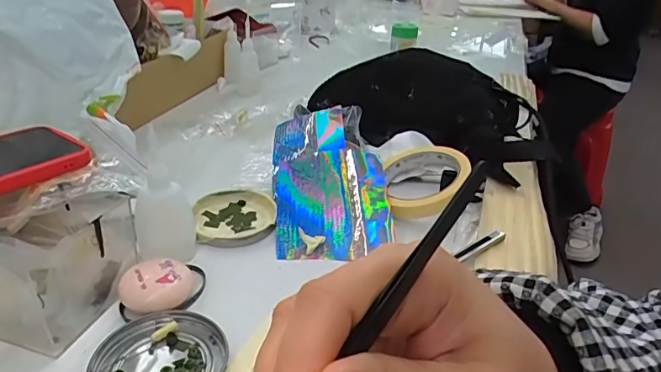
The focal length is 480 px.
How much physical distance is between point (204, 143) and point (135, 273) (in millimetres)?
279

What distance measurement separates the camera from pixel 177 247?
0.376 meters

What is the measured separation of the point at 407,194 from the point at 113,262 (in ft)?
0.982

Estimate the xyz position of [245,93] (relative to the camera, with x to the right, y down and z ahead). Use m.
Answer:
(-0.134, -0.145, 0.746)

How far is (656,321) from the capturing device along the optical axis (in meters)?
0.257

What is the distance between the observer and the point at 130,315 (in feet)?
1.068

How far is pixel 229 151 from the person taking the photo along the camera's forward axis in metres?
0.577

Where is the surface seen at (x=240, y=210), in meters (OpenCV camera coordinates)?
(-0.086, 0.024, 0.456)

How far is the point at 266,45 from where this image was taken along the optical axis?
35.43 inches

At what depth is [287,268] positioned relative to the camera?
385 mm

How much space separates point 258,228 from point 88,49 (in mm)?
244

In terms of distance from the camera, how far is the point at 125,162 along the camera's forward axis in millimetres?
399

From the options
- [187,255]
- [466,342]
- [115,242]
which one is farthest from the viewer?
[187,255]

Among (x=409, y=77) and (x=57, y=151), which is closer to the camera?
(x=57, y=151)

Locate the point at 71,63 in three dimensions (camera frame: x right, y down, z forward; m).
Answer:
(-0.244, -0.115, 0.449)

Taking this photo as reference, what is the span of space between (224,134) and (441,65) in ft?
0.928

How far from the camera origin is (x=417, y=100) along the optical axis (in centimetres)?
61.6

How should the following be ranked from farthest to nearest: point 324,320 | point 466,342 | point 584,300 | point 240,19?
point 240,19 > point 584,300 > point 466,342 > point 324,320

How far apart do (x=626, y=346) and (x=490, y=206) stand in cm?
27.4

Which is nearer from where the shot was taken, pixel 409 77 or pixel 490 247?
pixel 490 247

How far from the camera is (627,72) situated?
1.786 meters

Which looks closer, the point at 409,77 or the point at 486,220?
the point at 486,220

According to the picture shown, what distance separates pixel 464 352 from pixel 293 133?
38.1 cm
